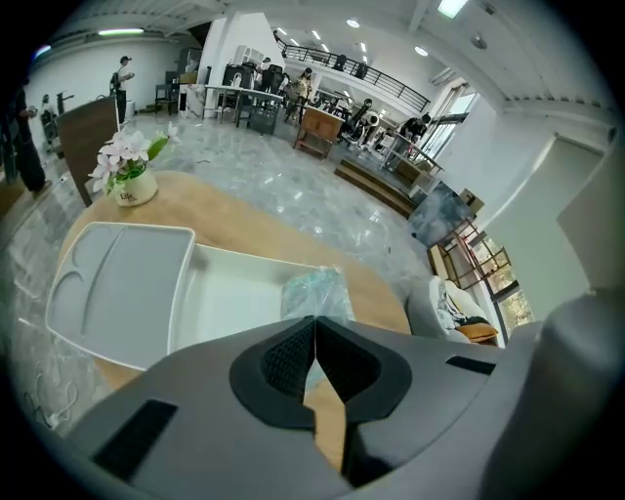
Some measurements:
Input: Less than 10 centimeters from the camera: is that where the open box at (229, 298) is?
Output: no
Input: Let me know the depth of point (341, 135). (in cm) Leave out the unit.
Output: 293.6
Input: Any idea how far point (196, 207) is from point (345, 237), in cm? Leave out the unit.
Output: 110.0
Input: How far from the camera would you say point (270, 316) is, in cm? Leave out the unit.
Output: 23.6
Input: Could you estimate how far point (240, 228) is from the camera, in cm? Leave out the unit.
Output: 33.7
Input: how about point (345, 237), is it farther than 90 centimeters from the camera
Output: yes
